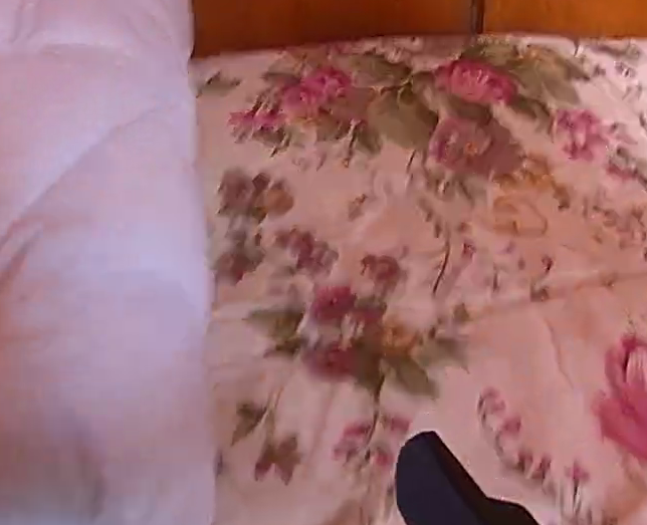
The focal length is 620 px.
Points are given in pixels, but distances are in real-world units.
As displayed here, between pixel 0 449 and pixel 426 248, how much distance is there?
18.6 centimetres

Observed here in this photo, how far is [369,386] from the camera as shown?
199 mm

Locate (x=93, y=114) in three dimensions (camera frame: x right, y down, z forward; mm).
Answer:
(-63, -42, 162)

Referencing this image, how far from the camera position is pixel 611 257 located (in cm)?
25.9

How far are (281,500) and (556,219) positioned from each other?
0.616 feet

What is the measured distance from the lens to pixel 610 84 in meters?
0.393

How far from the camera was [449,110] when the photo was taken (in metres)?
0.352

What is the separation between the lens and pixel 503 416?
19.2 cm

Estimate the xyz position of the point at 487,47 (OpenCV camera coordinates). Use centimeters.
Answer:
(12.5, -14.9, 41.8)

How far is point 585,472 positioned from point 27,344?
0.542 ft

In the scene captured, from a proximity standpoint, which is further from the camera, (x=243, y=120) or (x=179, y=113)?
(x=243, y=120)

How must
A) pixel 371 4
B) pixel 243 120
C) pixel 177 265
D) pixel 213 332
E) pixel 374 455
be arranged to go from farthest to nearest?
pixel 371 4 > pixel 243 120 > pixel 213 332 > pixel 374 455 > pixel 177 265

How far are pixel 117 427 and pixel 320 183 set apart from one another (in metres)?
0.186

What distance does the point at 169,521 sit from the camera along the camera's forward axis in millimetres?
127

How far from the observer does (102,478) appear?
122mm

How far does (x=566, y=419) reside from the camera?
0.192 metres

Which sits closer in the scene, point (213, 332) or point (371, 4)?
point (213, 332)

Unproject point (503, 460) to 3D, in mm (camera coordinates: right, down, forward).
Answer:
(58, 59, 179)

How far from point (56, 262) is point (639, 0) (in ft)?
1.947

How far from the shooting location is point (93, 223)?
0.465 ft

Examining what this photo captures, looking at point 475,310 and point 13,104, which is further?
point 475,310

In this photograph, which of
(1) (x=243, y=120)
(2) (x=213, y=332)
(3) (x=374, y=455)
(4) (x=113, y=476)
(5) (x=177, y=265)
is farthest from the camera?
(1) (x=243, y=120)

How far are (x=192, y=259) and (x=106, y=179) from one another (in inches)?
1.20
